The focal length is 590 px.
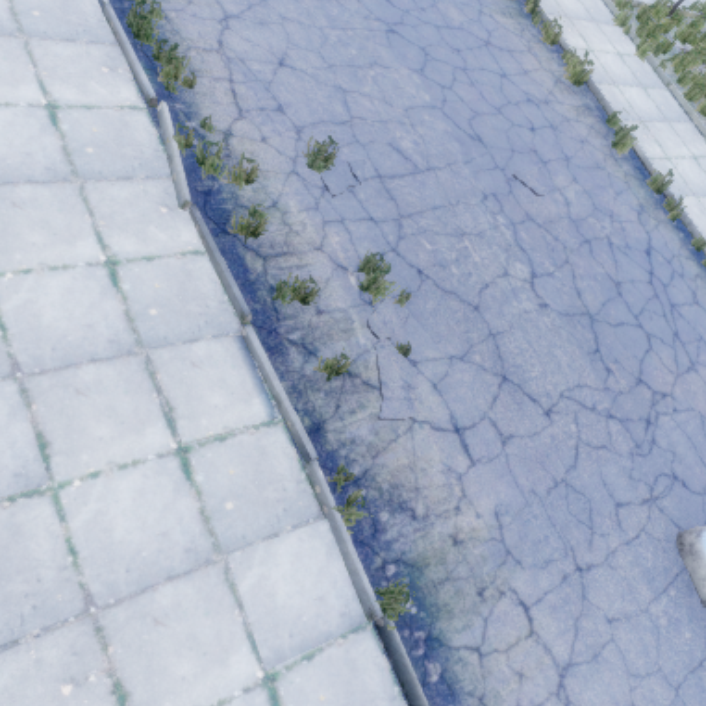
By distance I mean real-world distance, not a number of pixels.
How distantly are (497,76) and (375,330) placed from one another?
21.5 ft

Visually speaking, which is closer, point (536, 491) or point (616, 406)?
point (536, 491)

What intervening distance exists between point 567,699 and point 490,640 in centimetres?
96

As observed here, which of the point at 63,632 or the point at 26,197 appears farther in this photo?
the point at 26,197

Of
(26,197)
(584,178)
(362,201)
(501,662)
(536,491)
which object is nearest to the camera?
(501,662)

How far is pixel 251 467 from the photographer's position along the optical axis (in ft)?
17.5

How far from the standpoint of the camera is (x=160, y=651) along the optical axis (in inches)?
172

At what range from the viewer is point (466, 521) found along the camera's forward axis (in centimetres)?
593

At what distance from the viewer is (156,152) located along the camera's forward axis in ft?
22.1

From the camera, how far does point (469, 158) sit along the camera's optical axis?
359 inches

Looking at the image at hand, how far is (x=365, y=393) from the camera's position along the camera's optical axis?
6234mm

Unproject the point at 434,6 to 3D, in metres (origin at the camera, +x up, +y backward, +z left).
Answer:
(6.17, -10.97, -1.49)

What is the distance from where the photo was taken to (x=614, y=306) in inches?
345

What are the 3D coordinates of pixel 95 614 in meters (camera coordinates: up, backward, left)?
(-1.93, -4.33, 1.88)

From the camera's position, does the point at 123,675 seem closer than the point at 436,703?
Yes

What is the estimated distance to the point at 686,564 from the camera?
674 cm

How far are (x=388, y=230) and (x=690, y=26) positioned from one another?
44.1ft

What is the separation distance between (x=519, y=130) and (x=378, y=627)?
329 inches

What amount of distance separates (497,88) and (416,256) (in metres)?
4.77

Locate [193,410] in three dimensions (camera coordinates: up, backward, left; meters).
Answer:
(-0.53, -5.36, 1.42)

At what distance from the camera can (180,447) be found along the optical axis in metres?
5.20

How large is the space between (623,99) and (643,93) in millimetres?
980

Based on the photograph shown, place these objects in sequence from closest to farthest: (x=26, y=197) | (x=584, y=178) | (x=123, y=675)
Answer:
(x=123, y=675) → (x=26, y=197) → (x=584, y=178)
